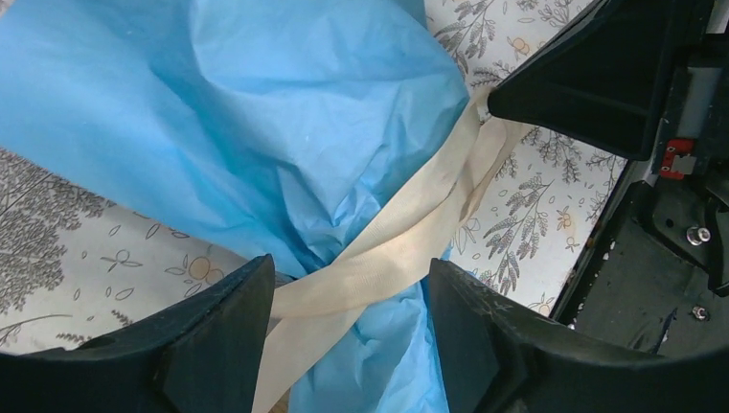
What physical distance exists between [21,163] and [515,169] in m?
0.298

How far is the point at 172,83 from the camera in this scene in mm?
156

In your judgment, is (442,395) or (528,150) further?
(528,150)

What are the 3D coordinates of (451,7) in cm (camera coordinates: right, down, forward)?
(6.2, -14.2, 29.8)

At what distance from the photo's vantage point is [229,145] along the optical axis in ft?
0.558

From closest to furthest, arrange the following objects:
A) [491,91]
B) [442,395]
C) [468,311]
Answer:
[468,311]
[442,395]
[491,91]

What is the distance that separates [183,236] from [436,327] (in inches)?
6.23

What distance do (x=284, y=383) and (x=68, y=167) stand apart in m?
0.118

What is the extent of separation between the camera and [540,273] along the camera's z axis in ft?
0.892

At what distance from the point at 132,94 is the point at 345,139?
81 millimetres

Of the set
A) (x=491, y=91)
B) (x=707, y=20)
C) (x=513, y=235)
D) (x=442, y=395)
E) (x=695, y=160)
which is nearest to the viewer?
(x=707, y=20)

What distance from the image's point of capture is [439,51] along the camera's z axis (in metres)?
0.211

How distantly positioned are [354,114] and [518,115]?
0.094 metres

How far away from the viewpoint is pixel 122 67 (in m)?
0.150

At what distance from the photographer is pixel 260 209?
0.189 metres

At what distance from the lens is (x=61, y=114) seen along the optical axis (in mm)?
143

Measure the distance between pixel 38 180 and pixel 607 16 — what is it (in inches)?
11.05

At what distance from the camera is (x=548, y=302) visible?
269 millimetres

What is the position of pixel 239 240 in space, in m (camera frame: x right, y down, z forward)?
(-0.053, 0.015, 0.172)

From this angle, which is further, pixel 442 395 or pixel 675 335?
pixel 675 335

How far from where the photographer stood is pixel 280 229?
0.190 metres

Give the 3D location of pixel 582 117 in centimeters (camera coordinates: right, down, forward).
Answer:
(10.0, -4.1, 19.0)

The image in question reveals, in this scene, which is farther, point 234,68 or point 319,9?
point 319,9
